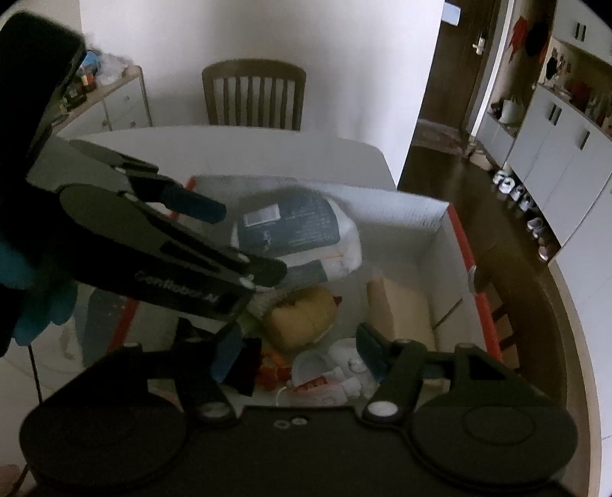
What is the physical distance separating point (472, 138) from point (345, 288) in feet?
9.54

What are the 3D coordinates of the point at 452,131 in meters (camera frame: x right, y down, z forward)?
(1.588, -1.359, 2.438)

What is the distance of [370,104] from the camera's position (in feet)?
3.53

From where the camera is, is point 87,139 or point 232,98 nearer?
point 87,139

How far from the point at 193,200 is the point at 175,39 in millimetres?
1238

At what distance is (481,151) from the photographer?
2101 mm

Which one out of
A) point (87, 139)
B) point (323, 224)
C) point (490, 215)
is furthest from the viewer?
point (490, 215)

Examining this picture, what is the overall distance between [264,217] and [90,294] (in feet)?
0.84

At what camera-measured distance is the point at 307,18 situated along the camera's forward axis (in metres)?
0.81

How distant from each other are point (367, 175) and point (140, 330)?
42.6cm

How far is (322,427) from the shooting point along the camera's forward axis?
0.05 m

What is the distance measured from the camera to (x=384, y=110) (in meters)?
1.09

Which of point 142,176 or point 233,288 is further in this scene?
point 142,176

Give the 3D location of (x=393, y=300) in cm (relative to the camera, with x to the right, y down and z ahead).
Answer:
(8.3, 3.4, 24.2)

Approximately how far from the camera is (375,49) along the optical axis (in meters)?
0.88

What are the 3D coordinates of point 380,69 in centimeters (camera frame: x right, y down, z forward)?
(32.7, -79.3, 94.2)

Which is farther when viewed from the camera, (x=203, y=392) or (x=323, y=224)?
(x=323, y=224)

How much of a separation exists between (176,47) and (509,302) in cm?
143.1

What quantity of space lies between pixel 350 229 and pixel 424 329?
0.391 feet

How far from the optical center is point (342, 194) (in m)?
0.28

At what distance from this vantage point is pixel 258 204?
296mm

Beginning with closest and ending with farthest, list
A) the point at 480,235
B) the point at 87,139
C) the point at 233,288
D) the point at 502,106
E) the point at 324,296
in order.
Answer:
1. the point at 233,288
2. the point at 324,296
3. the point at 87,139
4. the point at 480,235
5. the point at 502,106

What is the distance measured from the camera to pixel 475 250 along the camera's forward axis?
1.45 metres
